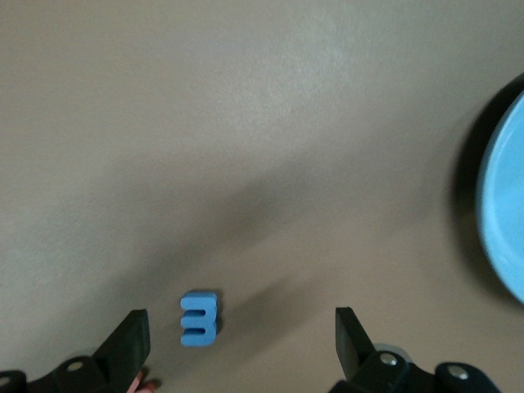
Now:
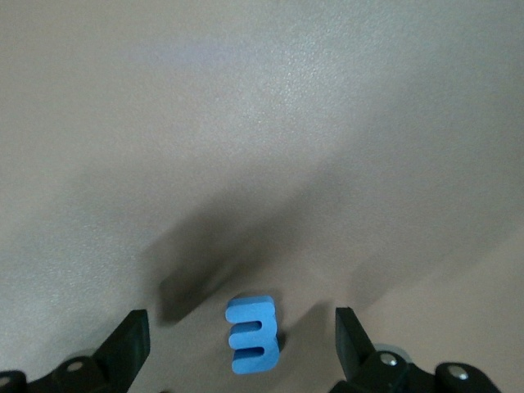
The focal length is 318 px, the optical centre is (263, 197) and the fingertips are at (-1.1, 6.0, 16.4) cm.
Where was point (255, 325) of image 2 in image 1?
[200, 313]
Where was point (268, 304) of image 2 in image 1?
[211, 298]
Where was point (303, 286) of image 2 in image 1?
[240, 286]
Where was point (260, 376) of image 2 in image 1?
[200, 349]
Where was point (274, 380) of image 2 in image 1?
[211, 353]
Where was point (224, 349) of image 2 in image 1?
[177, 327]
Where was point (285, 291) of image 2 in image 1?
[225, 290]
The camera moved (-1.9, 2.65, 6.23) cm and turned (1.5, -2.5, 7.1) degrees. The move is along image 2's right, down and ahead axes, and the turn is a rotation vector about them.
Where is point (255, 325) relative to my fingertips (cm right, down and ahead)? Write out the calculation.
Match in image 1: (200, 313)
Lens distortion: small
Without the rotation = (200, 313) rotated by (-1.5, 2.5, -7.1) degrees = (229, 328)
Shift in x = 229 − 255 = -26 px
Pixels from centre = 229 − 263 = -34 px
Depth = (focal length × move right − pixels from centre × move ahead) ÷ shift = (318 × (-1.9) − (-34) × 6.23) ÷ (-26) = (-604.2 − (-211.82)) ÷ (-26) = -392.38 ÷ (-26) = 15.1 cm
Right of the camera = (x − centre x) × depth ÷ focal length = (255 − 263) × 15.1 ÷ 318 = -0.4 cm
Down from the camera = (y − centre y) × depth ÷ focal length = (325 − 197) × 15.1 ÷ 318 = 6.1 cm
Offset = (right, down, depth) − fingertips = (-0.4, 6.1, 15.1) − (-1.1, 6.0, 16.4) = (0.7, 0.1, -1.3) cm
Between the fingers? yes
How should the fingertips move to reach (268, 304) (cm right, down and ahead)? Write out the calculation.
Match in image 1: (211, 298)
Lens distortion: small
Without the rotation = (211, 298) rotated by (-1.5, 2.5, -7.1) degrees = (238, 311)
Shift in x = 238 − 268 = -30 px
Pixels from centre = 238 − 263 = -25 px
Depth = (focal length × move right − pixels from centre × move ahead) ÷ shift = (318 × (-1.9) − (-25) × 6.23) ÷ (-30) = (-604.2 − (-155.75)) ÷ (-30) = -448.45 ÷ (-30) = 14.9 cm
Right of the camera = (x − centre x) × depth ÷ focal length = (268 − 263) × 14.9 ÷ 318 = 0.2 cm
Down from the camera = (y − centre y) × depth ÷ focal length = (304 − 197) × 14.9 ÷ 318 = 5.0 cm
Offset = (right, down, depth) − fingertips = (0.2, 5.0, 14.9) − (-1.1, 6.0, 16.4) = (1.3, -1.0, -1.5) cm
Between the fingers? maybe
